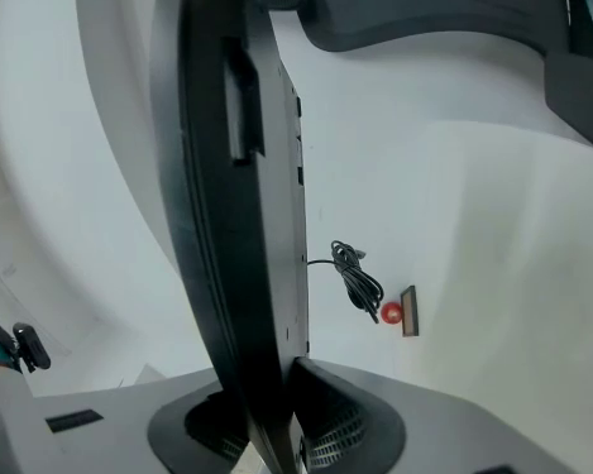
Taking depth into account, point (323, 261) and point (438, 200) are 33.9 centimeters apart.
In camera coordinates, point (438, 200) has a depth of 42.5 centimeters.
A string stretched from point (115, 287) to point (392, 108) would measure 111.3 centimeters.
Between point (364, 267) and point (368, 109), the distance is 41.5 centimeters.
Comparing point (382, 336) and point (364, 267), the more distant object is point (382, 336).
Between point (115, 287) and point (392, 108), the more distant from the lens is point (115, 287).
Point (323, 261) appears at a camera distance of 53.5 centimeters.
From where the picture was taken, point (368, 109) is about 36.7 centimeters away.
